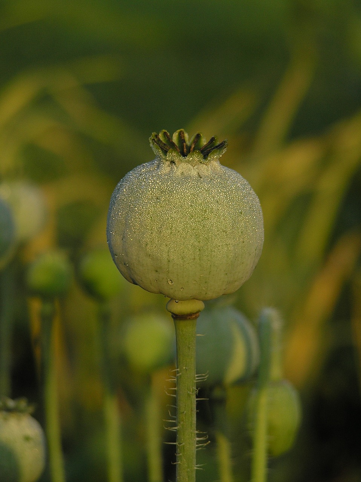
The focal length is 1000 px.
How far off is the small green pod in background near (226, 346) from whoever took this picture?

43.8 centimetres

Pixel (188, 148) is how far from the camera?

34.2 centimetres

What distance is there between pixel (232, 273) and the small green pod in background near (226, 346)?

10.7 centimetres

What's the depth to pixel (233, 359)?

43.5 centimetres

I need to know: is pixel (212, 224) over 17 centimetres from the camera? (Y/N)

Y

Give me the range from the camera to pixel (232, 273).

33.7 centimetres

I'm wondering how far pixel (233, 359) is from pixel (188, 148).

12.6 centimetres

